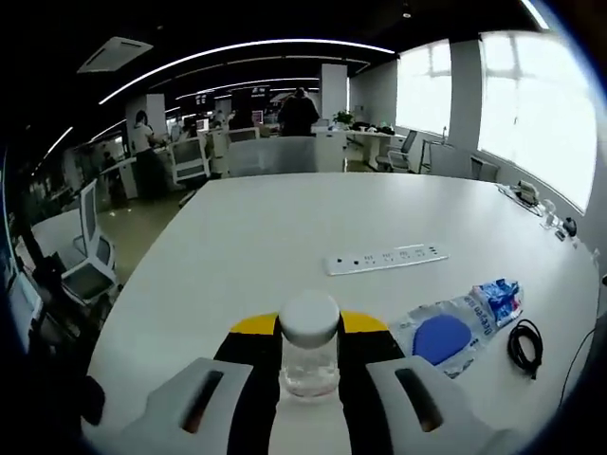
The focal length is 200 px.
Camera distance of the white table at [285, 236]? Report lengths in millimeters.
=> 461
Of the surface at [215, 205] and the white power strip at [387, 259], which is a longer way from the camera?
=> surface at [215, 205]
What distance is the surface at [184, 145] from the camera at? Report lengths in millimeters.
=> 1955
